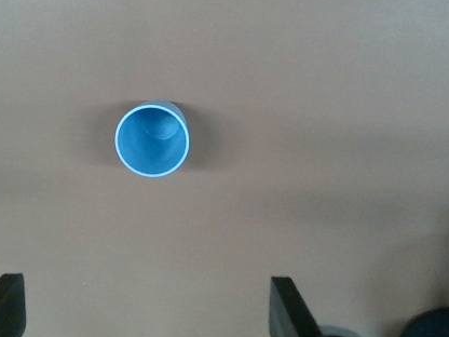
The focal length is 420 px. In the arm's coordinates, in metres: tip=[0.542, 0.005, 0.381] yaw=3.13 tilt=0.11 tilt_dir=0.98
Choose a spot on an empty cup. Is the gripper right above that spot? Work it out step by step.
Empty cup: at (150, 139)
Spot straight below the gripper: (182, 133)
Offset right in the image ≈ -0.045 m
Offset up in the image ≈ -0.027 m
Image right, in the arm's axes = (cos(yaw), sin(yaw)) = (cos(3.13), sin(3.13)) = (-1.000, 0.012)
Image up, in the arm's axes = (-sin(yaw), cos(yaw)) = (-0.012, -1.000)
Move = offset right · image right + offset up · image up = -0.045 · (-1.000, 0.012) + (-0.027) · (-0.012, -1.000) = (0.045, 0.026) m
Goal = tip + move = (0.542, 0.005) + (0.045, 0.026) = (0.587, 0.031) m
Length of the move = √(0.045² + 0.026²) = 0.052 m
Lined up (within 0.02 m)? 0.052 ≥ 0.02, so no
